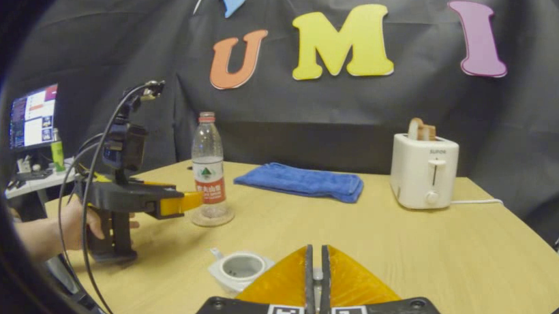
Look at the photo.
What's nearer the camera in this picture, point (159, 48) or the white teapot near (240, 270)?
It looks like the white teapot near (240, 270) is nearer.

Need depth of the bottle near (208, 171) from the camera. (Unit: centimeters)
The depth is 39.5 centimeters.

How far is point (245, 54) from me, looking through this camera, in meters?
I'd say 0.809 meters.

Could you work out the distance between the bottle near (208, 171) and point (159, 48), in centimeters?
About 100.6 centimeters apart.

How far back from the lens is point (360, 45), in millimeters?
562 millimeters.

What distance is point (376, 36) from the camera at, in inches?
Around 20.6 inches.

